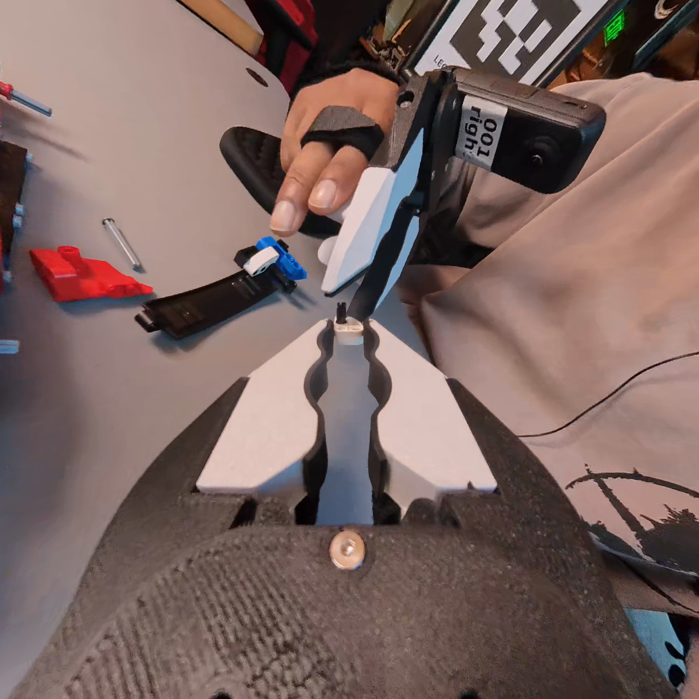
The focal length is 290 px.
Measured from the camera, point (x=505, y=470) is 7 cm away.
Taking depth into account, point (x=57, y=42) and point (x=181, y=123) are 8 cm apart.
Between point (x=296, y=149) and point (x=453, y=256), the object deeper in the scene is point (x=453, y=256).
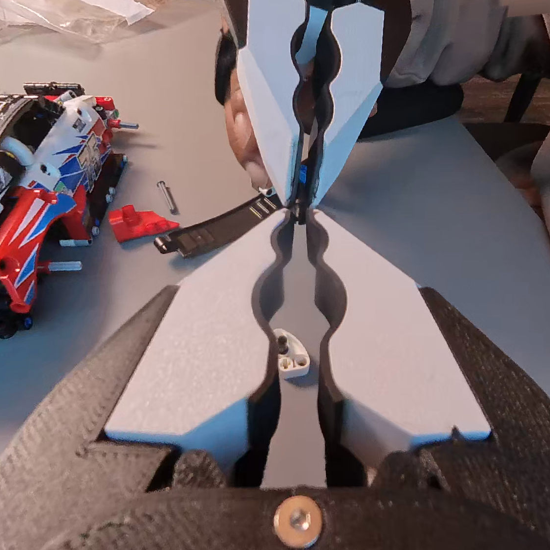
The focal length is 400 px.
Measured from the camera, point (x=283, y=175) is 15 cm away.
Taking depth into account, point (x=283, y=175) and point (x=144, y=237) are 14 cm apart.
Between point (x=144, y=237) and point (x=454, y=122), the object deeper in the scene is point (x=454, y=122).
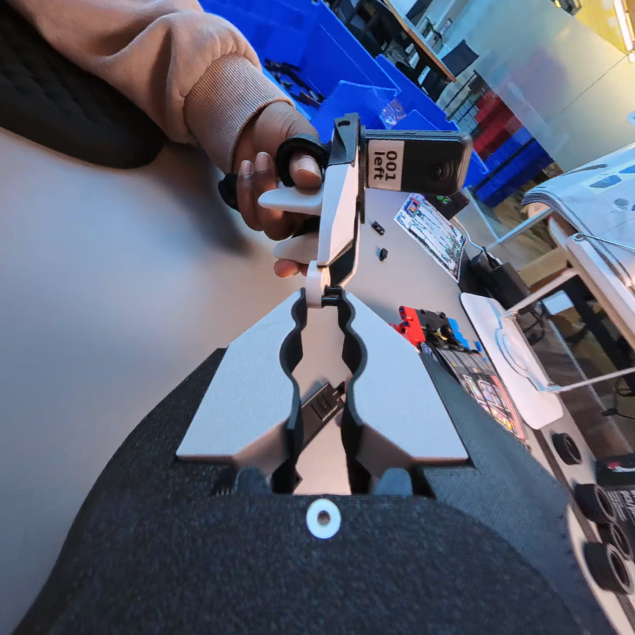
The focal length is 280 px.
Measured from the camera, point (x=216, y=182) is 29 cm away.
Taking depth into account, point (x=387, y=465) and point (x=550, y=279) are 278 cm apart.
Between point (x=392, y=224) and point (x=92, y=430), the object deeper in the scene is point (x=392, y=224).
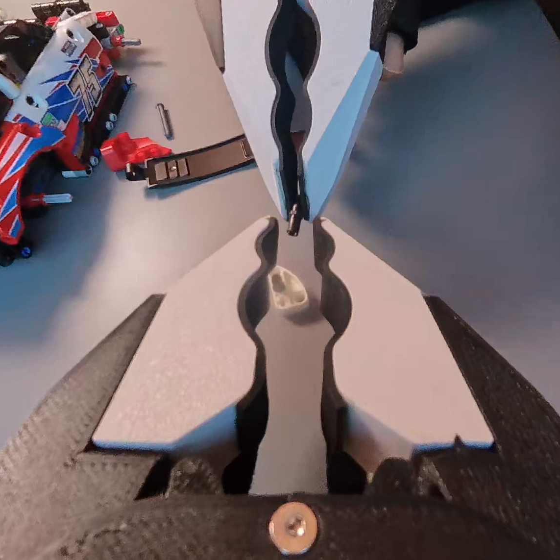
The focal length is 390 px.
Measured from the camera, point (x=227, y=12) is 15 cm away.
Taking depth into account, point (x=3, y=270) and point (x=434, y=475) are 25 cm apart.
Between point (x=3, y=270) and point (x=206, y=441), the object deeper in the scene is point (x=3, y=270).
